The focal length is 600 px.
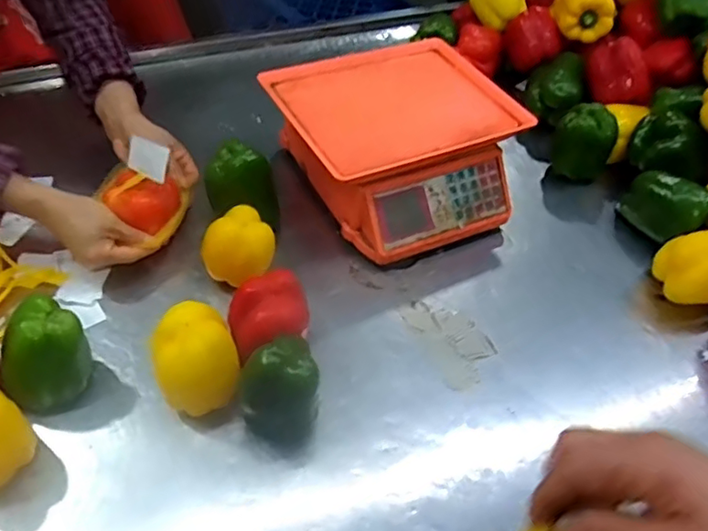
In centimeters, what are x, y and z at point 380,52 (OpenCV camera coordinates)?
(3.9, -30.5, 85.4)

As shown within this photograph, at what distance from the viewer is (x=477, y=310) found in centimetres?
71.5

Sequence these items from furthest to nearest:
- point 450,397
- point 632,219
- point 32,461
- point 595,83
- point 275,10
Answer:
point 275,10 → point 595,83 → point 632,219 → point 450,397 → point 32,461

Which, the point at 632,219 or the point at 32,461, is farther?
the point at 632,219

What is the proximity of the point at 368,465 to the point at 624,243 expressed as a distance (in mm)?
476

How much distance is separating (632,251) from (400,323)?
13.61 inches

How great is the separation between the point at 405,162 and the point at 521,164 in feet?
0.90

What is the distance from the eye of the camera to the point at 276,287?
1.957 feet

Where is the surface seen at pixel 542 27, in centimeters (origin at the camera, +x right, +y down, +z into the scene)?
(30.4, -38.2, 95.7)

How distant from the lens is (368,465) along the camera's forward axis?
57.8 cm

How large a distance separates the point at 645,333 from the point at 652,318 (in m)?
0.03

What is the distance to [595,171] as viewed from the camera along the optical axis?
87.2 cm

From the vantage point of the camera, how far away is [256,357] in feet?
1.71

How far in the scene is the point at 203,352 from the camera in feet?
1.74

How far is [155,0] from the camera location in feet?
4.23

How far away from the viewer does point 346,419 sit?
61.1 centimetres

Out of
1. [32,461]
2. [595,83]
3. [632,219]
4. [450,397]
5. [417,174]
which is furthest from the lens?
[595,83]

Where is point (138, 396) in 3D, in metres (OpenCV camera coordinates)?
(-0.220, 0.134, 0.609)

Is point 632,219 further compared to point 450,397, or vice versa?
point 632,219

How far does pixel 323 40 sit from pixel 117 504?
0.85 metres

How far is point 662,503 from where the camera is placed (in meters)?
0.28

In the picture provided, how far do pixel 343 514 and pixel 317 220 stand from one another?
383 millimetres

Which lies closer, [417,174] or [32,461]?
[32,461]
